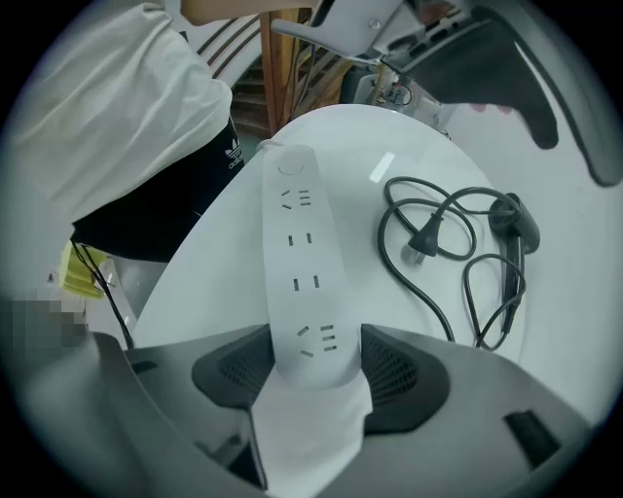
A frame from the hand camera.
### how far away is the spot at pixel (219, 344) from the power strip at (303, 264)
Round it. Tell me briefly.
7cm or so.

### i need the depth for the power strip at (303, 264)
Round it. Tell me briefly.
Depth: 10cm.

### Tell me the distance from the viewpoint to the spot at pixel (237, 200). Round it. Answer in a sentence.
It's about 14cm away.

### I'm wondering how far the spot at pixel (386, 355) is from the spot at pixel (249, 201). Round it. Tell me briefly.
Straight line: 17cm.

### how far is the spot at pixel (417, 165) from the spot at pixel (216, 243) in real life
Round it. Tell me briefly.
Close to 29cm.

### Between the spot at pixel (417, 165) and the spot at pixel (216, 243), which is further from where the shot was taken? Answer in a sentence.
It would be the spot at pixel (417, 165).

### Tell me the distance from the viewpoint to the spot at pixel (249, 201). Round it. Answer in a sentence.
That's 14cm.

